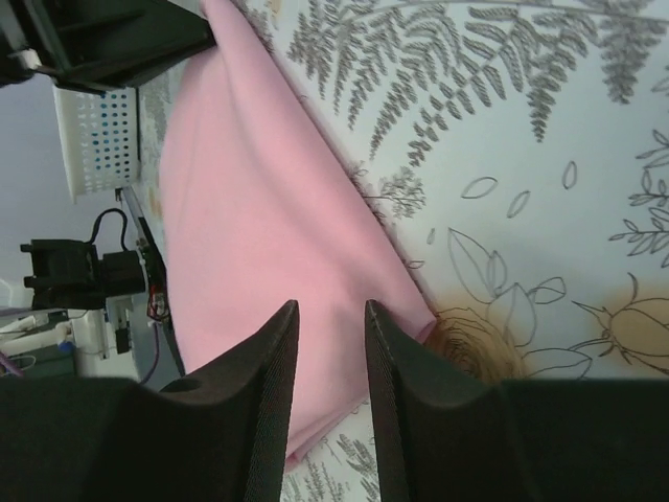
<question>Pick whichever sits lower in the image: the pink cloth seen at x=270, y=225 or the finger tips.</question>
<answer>The finger tips</answer>
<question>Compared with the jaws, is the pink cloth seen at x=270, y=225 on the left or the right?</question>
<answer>Left</answer>
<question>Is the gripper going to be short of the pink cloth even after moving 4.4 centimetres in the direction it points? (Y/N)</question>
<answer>Y</answer>
